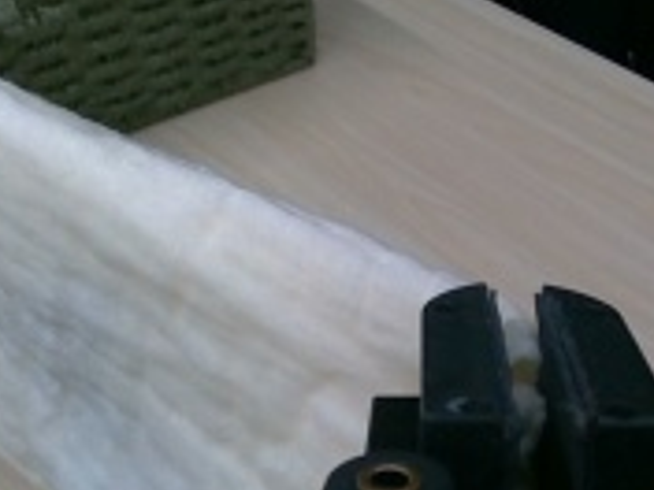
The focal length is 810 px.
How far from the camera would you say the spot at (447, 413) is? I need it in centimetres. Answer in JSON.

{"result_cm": 7.3}

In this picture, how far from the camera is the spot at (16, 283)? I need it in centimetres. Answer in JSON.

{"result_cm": 14.7}

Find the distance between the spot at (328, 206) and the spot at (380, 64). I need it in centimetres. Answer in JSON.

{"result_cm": 13.0}

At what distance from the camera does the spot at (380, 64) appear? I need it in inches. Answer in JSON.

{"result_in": 18.7}

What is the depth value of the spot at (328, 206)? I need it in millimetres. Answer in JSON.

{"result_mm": 384}

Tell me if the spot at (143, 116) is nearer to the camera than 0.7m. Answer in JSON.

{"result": true}

